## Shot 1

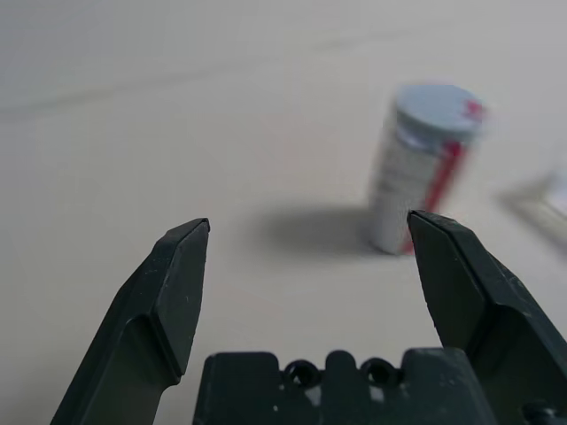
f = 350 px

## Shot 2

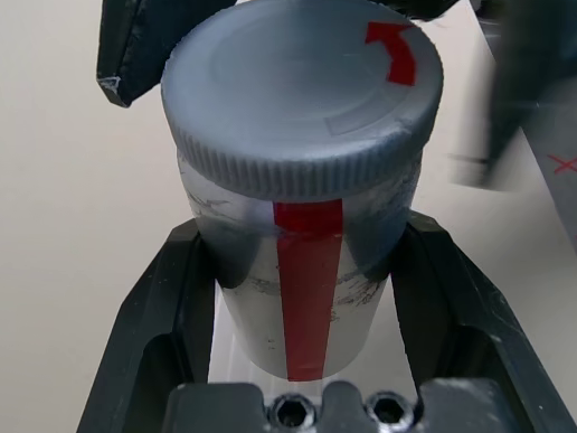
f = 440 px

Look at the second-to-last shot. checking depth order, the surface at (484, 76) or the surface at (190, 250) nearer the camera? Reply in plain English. The nearer one is the surface at (190, 250).
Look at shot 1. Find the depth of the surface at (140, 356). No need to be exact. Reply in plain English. Maybe 8 cm.
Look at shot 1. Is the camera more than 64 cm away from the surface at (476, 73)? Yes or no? no
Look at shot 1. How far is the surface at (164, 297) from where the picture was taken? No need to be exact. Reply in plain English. 8 cm from the camera.
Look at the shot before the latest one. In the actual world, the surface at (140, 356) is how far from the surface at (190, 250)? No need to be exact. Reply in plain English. 3 cm
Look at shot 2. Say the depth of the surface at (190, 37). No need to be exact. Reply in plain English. Close to 8 cm.
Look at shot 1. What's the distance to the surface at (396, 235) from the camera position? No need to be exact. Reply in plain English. The surface at (396, 235) sits about 24 cm away.
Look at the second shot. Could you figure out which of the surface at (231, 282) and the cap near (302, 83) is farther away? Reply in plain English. The surface at (231, 282) is the more distant one.
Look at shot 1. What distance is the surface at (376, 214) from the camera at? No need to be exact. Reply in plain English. That's 24 cm.
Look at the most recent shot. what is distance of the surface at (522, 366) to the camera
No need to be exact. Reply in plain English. Estimated at 7 cm.
